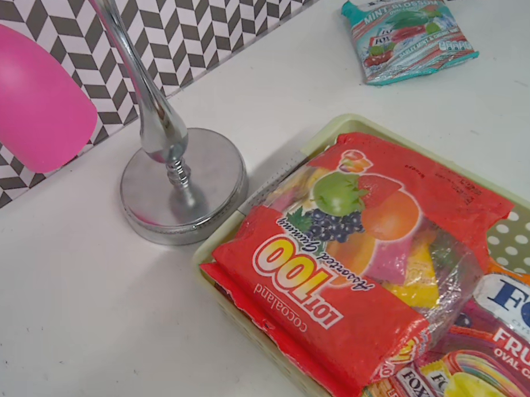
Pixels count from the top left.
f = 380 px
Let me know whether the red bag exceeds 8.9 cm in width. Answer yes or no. Yes
